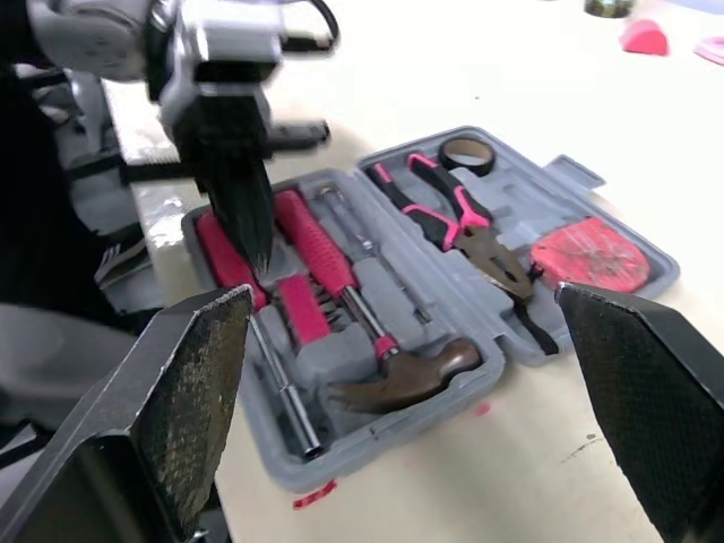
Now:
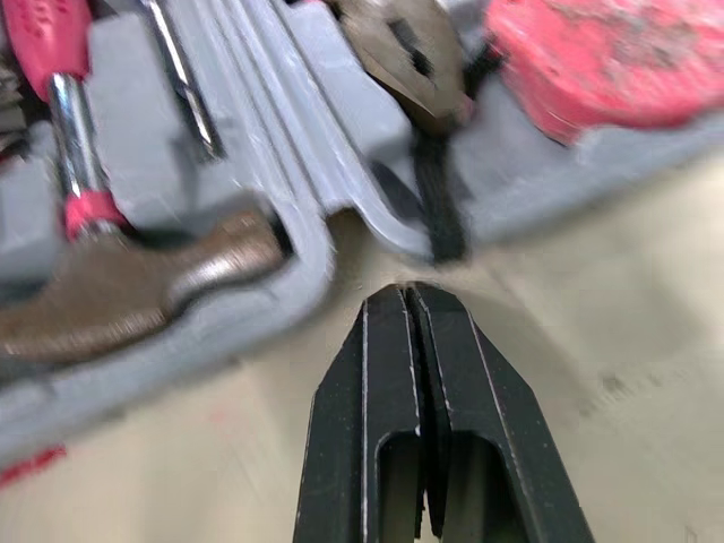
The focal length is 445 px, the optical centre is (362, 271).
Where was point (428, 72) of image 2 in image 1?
[515, 280]
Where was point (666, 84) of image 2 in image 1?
[614, 281]
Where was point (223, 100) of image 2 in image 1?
[430, 294]
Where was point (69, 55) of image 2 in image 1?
[348, 278]
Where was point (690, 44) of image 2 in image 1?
[619, 265]
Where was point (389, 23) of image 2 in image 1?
[490, 258]
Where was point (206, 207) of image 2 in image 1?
[432, 341]
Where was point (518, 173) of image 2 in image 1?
[560, 320]
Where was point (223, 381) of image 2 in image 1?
[452, 420]
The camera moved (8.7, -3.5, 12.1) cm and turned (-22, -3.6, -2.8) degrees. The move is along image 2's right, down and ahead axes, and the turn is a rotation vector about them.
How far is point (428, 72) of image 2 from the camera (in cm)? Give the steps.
Same point in image 1: (515, 280)
Lens distortion: small
Corrected for the turn = (515, 280) rotated by (22, 3.6, 2.8) degrees = (563, 109)
Disparity in x = 563 − 428 = 135 px
Pixels from centre = 563 − 362 = 201 px
Depth = (focal length × move right − pixels from centre × move ahead) ÷ disparity = (445 × 8.7 − 201 × 12.1) ÷ 135 = (3871.5 − 2432.1) ÷ 135 = 1439.4 ÷ 135 = 10.7 cm
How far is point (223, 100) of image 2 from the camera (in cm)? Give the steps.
Same point in image 1: (430, 294)
Lens distortion: small
Corrected for the turn = (430, 294) rotated by (22, 3.6, 2.8) degrees = (467, 121)
Disparity in x = 467 − 223 = 244 px
Pixels from centre = 467 − 362 = 105 px
Depth = (focal length × move right − pixels from centre × move ahead) ÷ disparity = (445 × 8.7 − 105 × 12.1) ÷ 244 = (3871.5 − 1270.5) ÷ 244 = 2601 ÷ 244 = 10.7 cm
